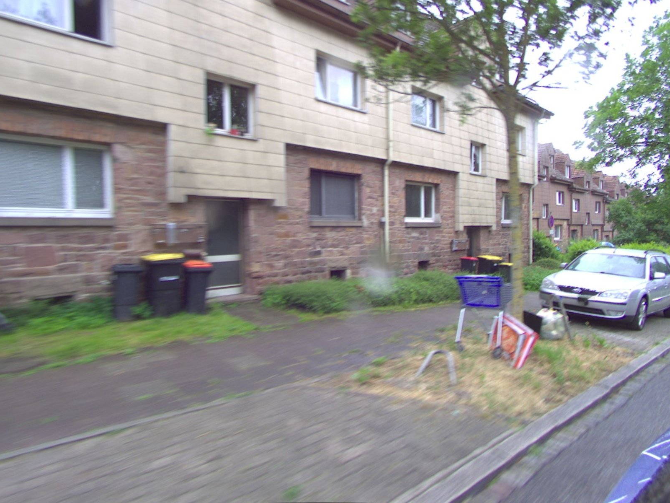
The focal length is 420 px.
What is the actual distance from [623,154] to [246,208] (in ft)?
45.8

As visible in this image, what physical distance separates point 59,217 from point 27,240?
0.55 meters

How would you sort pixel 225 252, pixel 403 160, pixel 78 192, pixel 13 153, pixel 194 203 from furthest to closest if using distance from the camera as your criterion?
pixel 403 160 > pixel 225 252 > pixel 194 203 > pixel 78 192 > pixel 13 153

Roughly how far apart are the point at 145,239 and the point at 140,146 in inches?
61.1

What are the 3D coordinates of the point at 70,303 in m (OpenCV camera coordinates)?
(-4.13, 0.78, 6.36)

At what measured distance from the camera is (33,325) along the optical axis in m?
5.62

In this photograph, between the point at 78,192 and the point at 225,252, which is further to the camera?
the point at 225,252

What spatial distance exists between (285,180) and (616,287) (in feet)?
22.0

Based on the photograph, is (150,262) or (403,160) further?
(403,160)

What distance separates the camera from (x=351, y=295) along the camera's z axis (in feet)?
28.0

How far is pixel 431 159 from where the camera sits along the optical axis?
12581mm

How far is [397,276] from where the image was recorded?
37.4 feet

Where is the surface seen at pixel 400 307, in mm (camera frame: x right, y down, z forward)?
(1395, 1155, 9011)

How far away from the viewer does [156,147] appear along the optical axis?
7.27 m

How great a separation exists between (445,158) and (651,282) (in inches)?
258

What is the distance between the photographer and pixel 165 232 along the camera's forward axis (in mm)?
7258

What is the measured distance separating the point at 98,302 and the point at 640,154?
17.9 meters

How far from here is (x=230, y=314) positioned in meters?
7.46

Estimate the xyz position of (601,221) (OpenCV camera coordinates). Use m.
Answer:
(25.28, -2.77, 40.33)

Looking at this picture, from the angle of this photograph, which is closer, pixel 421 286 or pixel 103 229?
pixel 103 229

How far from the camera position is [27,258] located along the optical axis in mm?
6028

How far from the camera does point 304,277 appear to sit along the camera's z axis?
9534 mm

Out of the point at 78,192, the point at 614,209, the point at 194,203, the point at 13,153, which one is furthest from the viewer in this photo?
the point at 614,209
